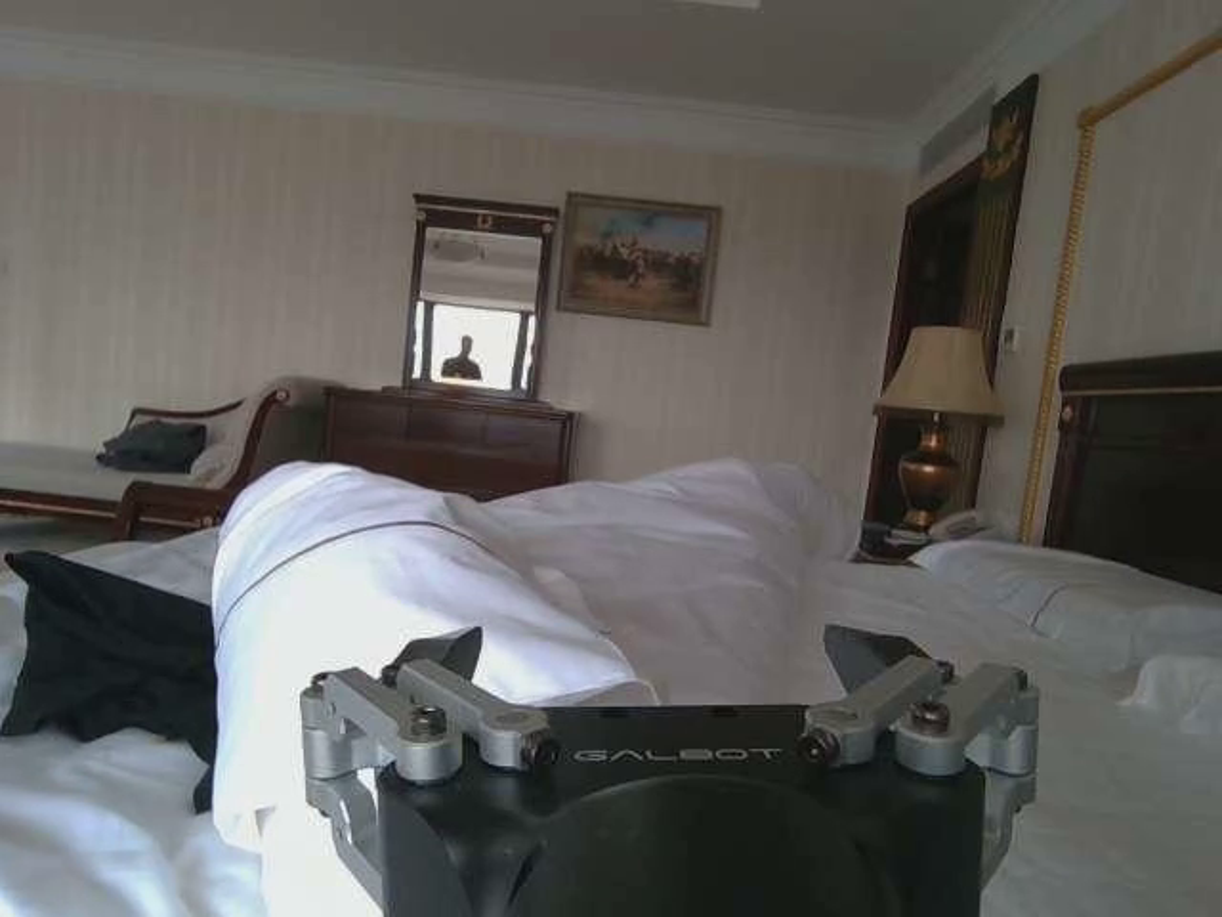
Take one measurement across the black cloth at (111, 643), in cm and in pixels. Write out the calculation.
Actual size ≈ 14.8 cm
Edge pixels: (99, 736), (121, 577)
Size in the image = √((121 − 99)² + (736 − 577)²) = 161 px
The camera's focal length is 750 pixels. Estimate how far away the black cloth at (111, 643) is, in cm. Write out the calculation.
Depth = focal length × actual size / size in the image = 750 × 14.8 / 161 = 68.9 cm
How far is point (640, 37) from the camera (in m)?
3.156
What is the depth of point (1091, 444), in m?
2.042
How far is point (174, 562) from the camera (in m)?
1.164
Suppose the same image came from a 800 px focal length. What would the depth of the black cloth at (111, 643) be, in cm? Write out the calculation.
Depth = focal length × actual size / size in the image = 800 × 14.8 / 161 = 73.5 cm
